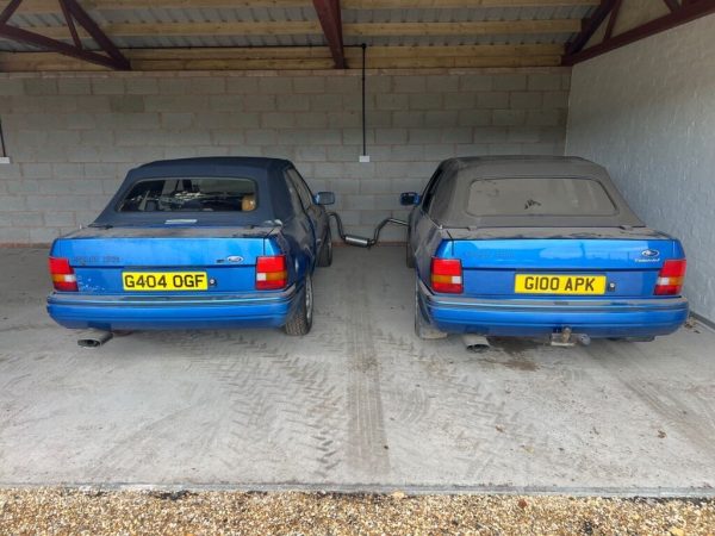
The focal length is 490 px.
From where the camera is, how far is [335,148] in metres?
7.20

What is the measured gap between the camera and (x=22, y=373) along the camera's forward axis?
129 inches

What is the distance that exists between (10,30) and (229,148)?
2.86 m

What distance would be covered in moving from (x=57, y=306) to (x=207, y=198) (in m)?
1.28

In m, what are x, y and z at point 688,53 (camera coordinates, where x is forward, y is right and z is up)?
(4.30, 2.92, 1.90)

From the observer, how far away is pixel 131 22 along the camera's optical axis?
6.11 meters

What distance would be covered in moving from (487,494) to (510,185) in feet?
7.37

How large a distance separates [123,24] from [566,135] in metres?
6.20

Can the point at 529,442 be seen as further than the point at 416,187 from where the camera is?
No

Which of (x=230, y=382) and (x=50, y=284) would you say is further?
(x=50, y=284)

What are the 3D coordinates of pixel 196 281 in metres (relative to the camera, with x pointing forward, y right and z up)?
(3.05, -1.01, -0.09)

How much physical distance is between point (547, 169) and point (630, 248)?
105 cm

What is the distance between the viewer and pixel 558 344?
301 centimetres

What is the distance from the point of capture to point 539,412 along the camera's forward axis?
2.78 m

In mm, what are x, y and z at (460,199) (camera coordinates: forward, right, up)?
(3543, 749, 498)

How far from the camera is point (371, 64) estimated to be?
6.87 m

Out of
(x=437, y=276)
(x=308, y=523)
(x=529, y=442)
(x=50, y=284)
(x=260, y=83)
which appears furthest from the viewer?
(x=260, y=83)

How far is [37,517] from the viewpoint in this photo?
2025 millimetres

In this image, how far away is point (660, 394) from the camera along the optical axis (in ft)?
9.71

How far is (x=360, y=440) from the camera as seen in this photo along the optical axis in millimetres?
2535

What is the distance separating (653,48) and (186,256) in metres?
4.91

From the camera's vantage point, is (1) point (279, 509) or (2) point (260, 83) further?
(2) point (260, 83)

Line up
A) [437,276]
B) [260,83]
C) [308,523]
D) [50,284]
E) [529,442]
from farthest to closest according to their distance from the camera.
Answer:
[260,83] → [50,284] → [437,276] → [529,442] → [308,523]
